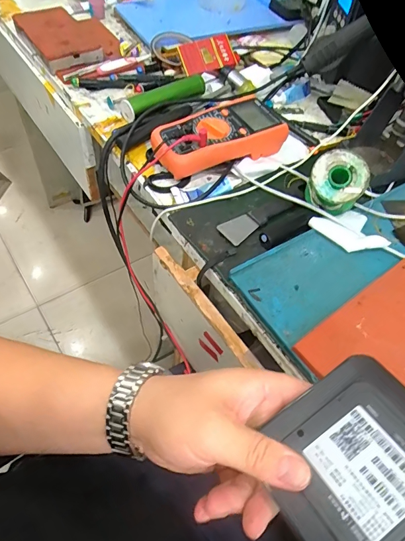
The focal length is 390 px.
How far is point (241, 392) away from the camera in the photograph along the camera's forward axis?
0.256 meters

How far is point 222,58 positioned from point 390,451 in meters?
0.635

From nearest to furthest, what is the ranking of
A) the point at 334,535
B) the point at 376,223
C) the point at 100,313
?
the point at 334,535
the point at 376,223
the point at 100,313

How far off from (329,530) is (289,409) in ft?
0.225

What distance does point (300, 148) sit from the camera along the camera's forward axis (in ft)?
1.926

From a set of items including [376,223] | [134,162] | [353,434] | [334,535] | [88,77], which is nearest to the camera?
[334,535]

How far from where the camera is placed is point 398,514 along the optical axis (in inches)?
8.26

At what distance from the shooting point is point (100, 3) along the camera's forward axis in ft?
2.573

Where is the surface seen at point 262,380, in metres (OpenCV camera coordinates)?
(0.041, 0.075, 0.264)

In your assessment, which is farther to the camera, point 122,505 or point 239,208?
point 239,208

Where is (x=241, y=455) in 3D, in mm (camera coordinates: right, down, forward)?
(23, 108, 226)

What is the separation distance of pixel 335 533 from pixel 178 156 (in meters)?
0.418

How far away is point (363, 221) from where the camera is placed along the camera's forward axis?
1.588 feet

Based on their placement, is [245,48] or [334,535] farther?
[245,48]

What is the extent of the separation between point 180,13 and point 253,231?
2.373ft

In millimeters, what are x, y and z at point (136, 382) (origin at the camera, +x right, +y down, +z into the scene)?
(-47, 80, 276)

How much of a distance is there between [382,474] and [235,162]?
41.5 cm

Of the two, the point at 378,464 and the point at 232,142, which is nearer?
the point at 378,464

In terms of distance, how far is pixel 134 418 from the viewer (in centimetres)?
26.3

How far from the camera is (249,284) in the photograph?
418mm

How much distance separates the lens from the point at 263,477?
224 millimetres

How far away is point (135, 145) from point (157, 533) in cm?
48.2

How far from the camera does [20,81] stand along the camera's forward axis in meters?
0.927
